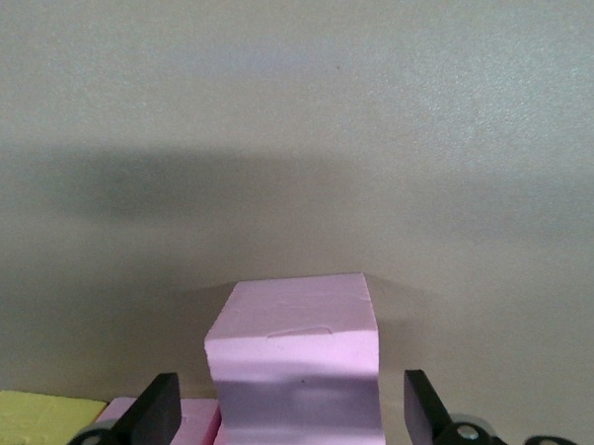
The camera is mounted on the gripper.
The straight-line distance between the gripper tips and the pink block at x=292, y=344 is 3.9 cm.
